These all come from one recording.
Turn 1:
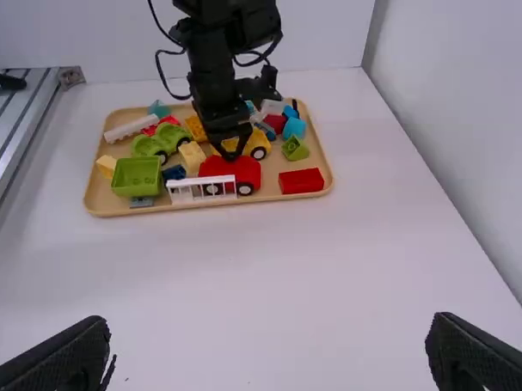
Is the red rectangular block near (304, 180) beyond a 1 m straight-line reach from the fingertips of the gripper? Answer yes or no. No
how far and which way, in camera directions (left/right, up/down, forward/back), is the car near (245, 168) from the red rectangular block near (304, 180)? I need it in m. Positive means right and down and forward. -0.090, -0.020, 0.005
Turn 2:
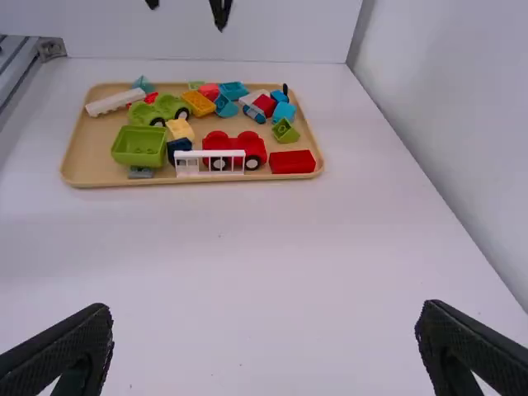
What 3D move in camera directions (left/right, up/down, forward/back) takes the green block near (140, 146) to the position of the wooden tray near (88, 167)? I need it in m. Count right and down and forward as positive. -0.073, 0.030, -0.004
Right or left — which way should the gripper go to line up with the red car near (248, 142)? left
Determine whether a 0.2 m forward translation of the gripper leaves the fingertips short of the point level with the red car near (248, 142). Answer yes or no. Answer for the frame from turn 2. Yes
